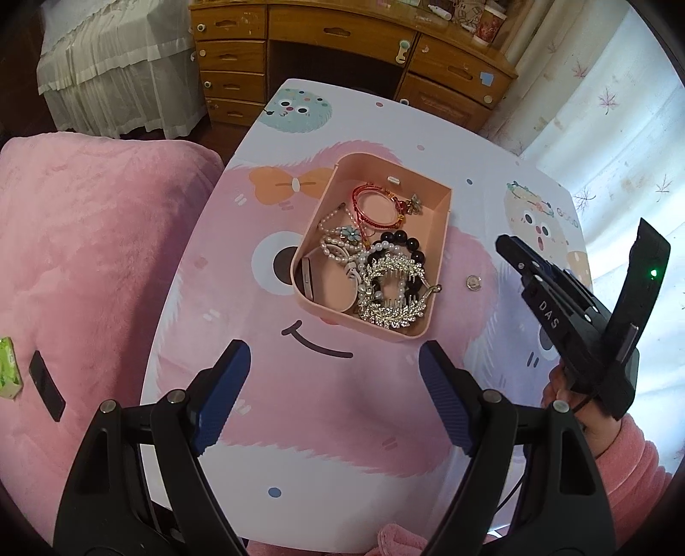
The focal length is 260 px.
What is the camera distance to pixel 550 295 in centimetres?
12.1

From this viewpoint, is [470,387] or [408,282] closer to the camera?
[470,387]

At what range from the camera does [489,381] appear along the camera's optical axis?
0.24 meters

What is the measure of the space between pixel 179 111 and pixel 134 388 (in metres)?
1.17

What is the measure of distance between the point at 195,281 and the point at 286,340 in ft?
0.37

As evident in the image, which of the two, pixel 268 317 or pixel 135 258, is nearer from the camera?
pixel 268 317

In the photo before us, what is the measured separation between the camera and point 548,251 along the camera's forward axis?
13.02 inches

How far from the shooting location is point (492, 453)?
0.05 metres

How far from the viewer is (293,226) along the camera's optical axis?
277 mm

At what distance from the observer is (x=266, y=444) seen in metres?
0.20

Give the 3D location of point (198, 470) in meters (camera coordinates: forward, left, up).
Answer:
(0.047, 0.036, -0.053)

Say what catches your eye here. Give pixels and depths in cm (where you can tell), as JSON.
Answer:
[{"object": "green packet", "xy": [8, 372]}, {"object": "small round pearl brooch", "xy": [473, 282], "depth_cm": 28.6}, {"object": "silver leaf hair comb", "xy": [395, 294], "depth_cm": 26.4}, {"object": "lace-covered bed", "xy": [115, 72]}, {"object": "pink sleeve", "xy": [633, 466]}, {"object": "pink open box", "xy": [439, 239], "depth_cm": 25.7}]

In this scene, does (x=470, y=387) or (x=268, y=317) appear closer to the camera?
(x=470, y=387)

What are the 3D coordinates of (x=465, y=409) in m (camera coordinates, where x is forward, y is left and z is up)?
(0.069, -0.042, -0.046)

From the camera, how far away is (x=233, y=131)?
1102 millimetres

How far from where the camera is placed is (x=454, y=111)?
2.448 ft

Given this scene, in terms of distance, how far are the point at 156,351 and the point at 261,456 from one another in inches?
5.73

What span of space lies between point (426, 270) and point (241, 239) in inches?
7.69
